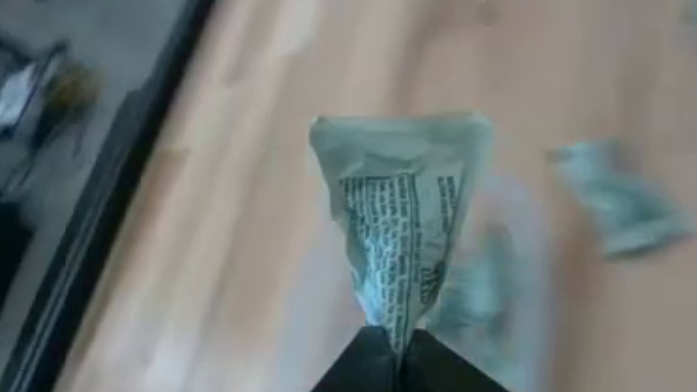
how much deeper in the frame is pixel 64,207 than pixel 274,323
About 87.8 in.
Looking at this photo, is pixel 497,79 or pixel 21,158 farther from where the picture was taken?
Pixel 21,158.
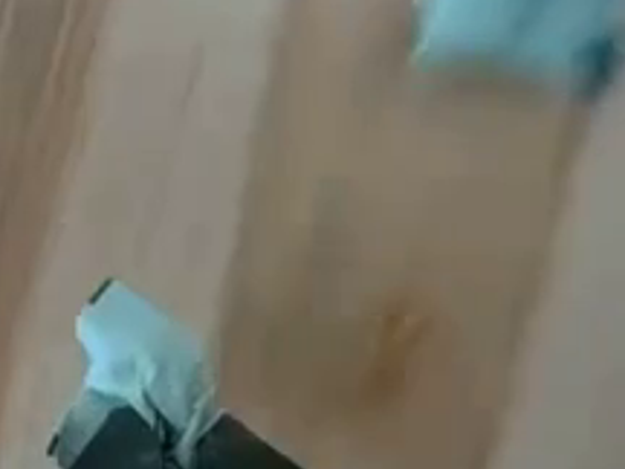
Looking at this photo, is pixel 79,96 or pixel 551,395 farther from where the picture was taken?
Pixel 551,395.
